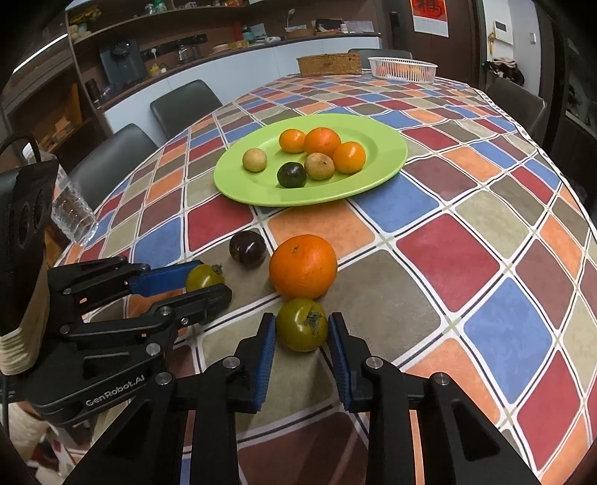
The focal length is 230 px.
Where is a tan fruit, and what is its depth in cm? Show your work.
Location: (320, 167)
Edges: (304, 166), (334, 166)
Span in pixels = 334 − 304 = 30 px
Physical span ≈ 2.7 cm
Depth = focal length × physical span ÷ span in pixels = 230 × 2.7 ÷ 30 = 20.7 cm
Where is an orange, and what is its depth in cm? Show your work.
Location: (303, 265)
Edges: (269, 266), (337, 266)
Span in pixels = 337 − 269 = 68 px
Physical span ≈ 3.8 cm
Depth = focal length × physical span ÷ span in pixels = 230 × 3.8 ÷ 68 = 12.9 cm
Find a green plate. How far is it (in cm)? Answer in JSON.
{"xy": [384, 145], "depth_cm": 21.9}
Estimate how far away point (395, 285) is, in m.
0.137
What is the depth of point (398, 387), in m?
0.063
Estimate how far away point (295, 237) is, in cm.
13.4
